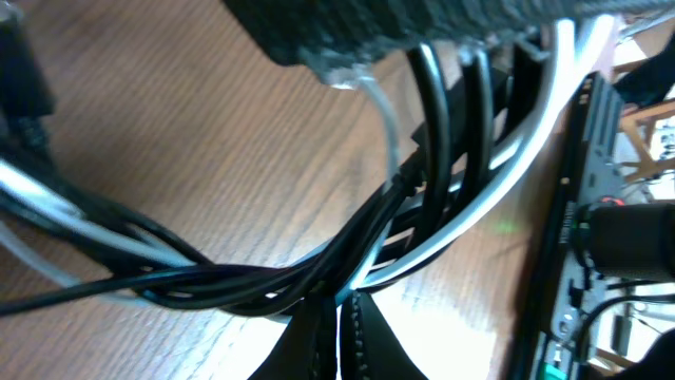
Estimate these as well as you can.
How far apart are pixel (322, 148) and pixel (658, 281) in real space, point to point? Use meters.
Approximately 0.277 m.
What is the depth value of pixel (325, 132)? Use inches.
It's roughly 8.9 in from the lens.
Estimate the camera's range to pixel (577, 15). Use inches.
1.4 in.
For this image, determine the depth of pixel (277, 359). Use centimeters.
About 6.0 cm.
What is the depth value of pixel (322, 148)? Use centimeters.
Around 22.4 cm.
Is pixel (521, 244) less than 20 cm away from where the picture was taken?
no
